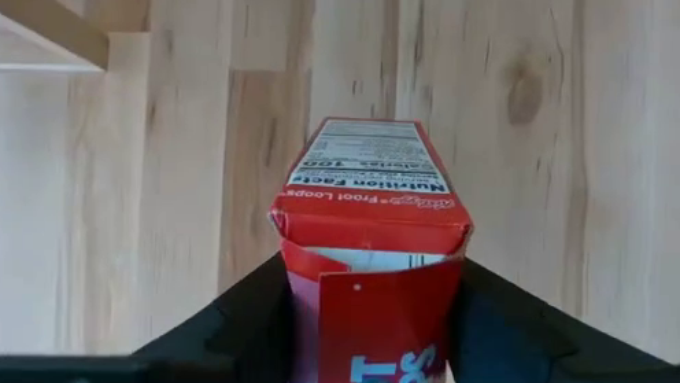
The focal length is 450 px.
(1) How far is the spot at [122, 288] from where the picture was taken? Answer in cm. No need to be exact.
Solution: 23 cm
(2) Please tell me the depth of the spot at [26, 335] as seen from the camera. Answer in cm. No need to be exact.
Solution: 23 cm
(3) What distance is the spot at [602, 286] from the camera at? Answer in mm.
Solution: 224 mm
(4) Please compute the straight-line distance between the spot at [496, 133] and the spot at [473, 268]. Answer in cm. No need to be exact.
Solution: 15 cm
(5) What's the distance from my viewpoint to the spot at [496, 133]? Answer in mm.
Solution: 228 mm
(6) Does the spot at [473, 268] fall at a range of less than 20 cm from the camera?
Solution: yes
